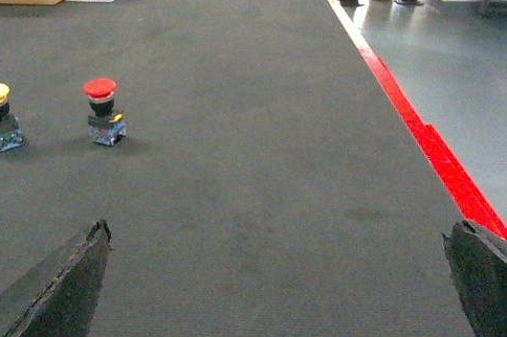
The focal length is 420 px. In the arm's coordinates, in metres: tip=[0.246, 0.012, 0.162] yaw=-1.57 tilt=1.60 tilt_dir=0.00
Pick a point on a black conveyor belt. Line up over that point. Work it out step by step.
Black conveyor belt: pixel (276, 207)
Where the gripper would land: below the image
Gap right in the image ≈ 0.029 m
Gap up in the image ≈ 0.274 m
Image right, in the arm's axes = (cos(yaw), sin(yaw)) = (cos(-1.57), sin(-1.57)) = (0.001, -1.000)
Image up, in the arm's axes = (-sin(yaw), cos(yaw)) = (1.000, 0.001)
Move = gap right * image right + gap up * image up = 0.029 * (0.001, -1.000) + 0.274 * (1.000, 0.001) = (0.274, -0.029) m
Target = tip + move = (0.246, 0.012) + (0.274, -0.029) = (0.520, -0.017) m
Length of the move = sqrt(0.274^2 + (-0.029)^2) = 0.276 m
Lined up before the move (within 0.02 m)? 0.276 >= 0.02, so no
